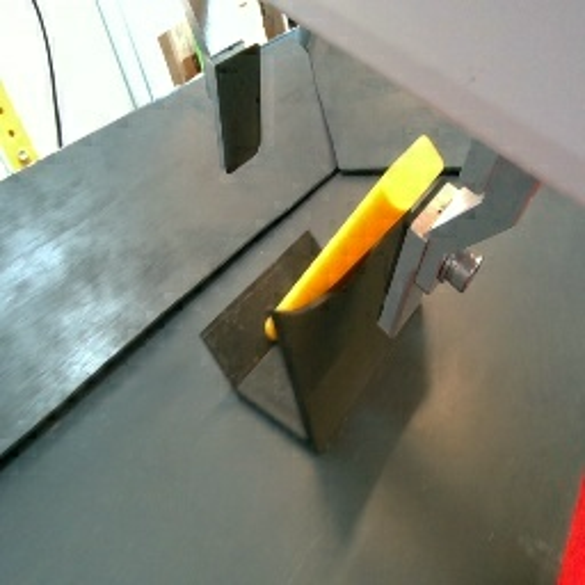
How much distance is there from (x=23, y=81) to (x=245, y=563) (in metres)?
0.53

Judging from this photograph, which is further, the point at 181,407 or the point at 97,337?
the point at 97,337

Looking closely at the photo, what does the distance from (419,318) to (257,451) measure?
0.13 m

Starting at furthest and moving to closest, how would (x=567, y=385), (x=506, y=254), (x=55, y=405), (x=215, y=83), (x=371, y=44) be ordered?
(x=55, y=405) > (x=506, y=254) > (x=567, y=385) > (x=215, y=83) > (x=371, y=44)

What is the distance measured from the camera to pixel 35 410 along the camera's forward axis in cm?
30.4

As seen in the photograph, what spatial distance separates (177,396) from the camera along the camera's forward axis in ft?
0.92

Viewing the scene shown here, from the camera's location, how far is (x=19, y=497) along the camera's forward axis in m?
0.26

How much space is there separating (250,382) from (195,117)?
0.33 metres

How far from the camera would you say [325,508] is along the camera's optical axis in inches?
7.00

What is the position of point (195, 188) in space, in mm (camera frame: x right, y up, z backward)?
(-109, 96, -431)

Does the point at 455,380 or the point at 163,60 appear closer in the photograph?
the point at 455,380

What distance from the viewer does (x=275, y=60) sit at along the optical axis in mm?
556

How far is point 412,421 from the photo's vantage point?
0.20 m

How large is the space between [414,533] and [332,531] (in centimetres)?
3.7

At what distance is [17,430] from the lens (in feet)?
0.97

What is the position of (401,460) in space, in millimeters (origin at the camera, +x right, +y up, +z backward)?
(59, -63, -182)

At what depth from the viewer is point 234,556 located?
0.18 metres

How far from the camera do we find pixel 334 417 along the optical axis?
205 mm

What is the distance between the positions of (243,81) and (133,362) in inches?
9.98

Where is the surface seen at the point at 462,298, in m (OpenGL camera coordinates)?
(0.123, -0.002, -0.248)

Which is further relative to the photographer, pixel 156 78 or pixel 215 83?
pixel 156 78

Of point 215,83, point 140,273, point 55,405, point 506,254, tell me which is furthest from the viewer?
point 140,273

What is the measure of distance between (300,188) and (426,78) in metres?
0.42
